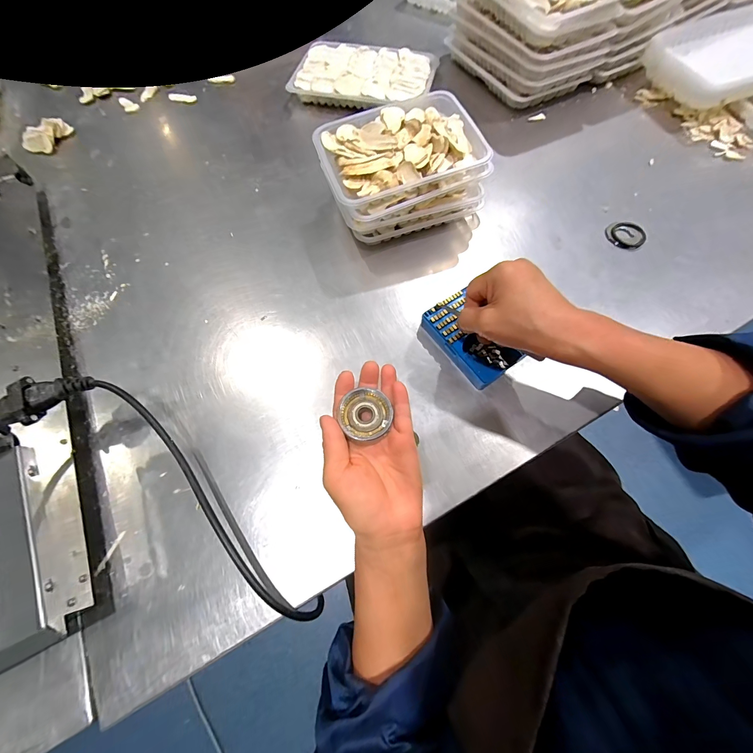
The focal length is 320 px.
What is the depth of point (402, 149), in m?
0.365
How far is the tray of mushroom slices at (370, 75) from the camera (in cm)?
55.2
